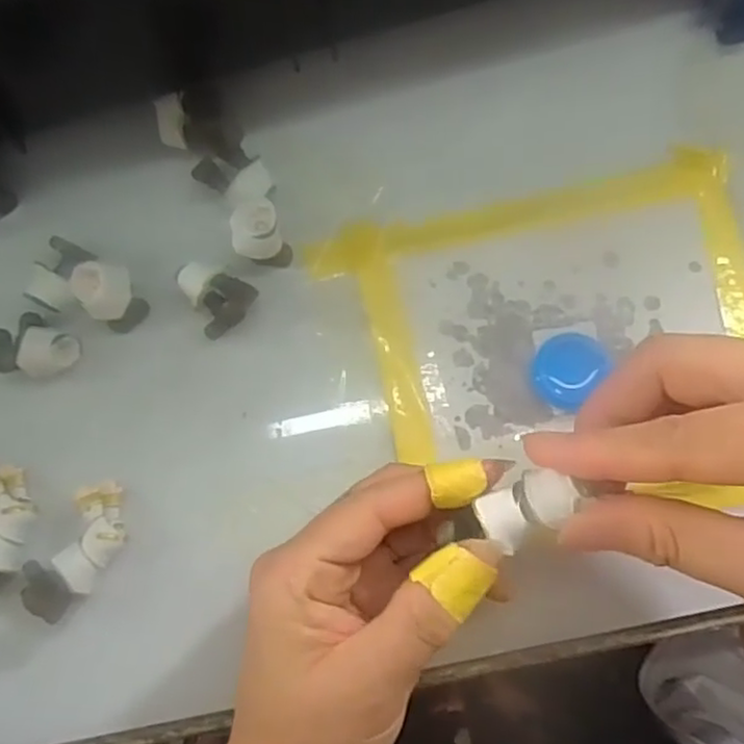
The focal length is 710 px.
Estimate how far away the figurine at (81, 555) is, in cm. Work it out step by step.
Edges: (122, 487), (29, 612)
Actual span ≈ 5.7 cm
Apparent span = sqrt((122 - 29)^2 + (612 - 487)^2) = 156 px
Depth = focal length * actual span / apparent span = 710 * 5.7 / 156 = 25.9 cm
